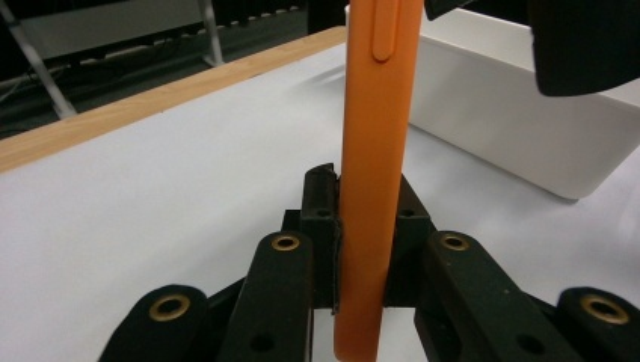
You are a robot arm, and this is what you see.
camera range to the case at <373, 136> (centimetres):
6.6
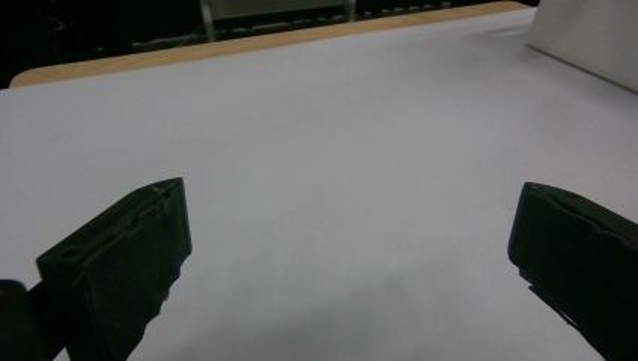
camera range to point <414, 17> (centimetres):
53.6
